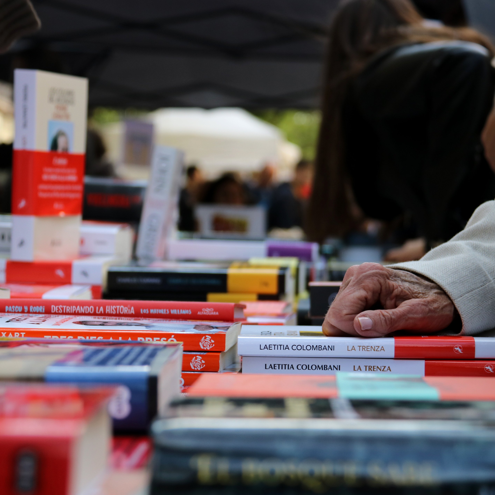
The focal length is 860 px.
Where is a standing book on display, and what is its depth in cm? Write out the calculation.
Pixel: (47, 164)
Edge pixels: (44, 259), (50, 73)
Size in the image = √((50 - 44)² + (259 - 73)²) = 186 px
Real size ≈ 19.8 cm
Depth = focal length · real size / size in the image = 860 · 19.8 / 186 = 91.5 cm
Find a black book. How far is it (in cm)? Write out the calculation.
Pixel: (198, 280)
Edge pixels: (108, 279), (292, 280)
Size in the image = √((292 - 108)² + (280 - 279)²) = 184 px
Real size ≈ 19.1 cm
Depth = focal length · real size / size in the image = 860 · 19.1 / 184 = 89.3 cm
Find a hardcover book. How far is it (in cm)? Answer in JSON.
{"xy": [89, 329], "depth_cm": 66.9}
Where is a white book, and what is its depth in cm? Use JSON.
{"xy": [379, 345], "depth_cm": 64.4}
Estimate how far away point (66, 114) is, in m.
0.930
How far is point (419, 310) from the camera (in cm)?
67.2
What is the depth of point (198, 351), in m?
0.655
